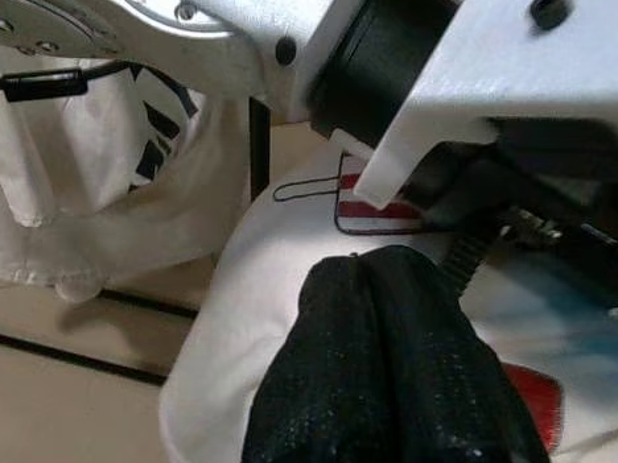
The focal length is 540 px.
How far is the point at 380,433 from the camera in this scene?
2.34 inches

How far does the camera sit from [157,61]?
145mm

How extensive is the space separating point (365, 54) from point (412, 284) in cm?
7.0

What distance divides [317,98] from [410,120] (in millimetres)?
42

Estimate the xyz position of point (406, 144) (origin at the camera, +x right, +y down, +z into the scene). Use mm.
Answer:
(21, -19, 114)

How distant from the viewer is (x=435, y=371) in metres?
0.06

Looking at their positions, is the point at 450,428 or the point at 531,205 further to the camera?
the point at 531,205

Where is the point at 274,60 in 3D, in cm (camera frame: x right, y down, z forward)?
(-0.8, -4.0, 12.4)

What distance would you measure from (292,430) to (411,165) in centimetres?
7.5

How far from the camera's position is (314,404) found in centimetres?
6.1

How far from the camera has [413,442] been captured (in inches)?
2.33

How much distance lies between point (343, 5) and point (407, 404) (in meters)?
0.09

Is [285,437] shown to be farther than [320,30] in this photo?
No

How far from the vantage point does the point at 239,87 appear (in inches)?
5.70

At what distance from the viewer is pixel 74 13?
13.9cm

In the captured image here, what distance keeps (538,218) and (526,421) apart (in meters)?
0.07

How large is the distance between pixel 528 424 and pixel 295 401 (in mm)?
28

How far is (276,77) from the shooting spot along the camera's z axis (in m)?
0.13

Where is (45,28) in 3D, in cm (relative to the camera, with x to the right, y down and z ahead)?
(-7.4, -5.7, 15.0)

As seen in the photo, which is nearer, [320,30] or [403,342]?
[403,342]

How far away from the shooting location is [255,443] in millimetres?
63
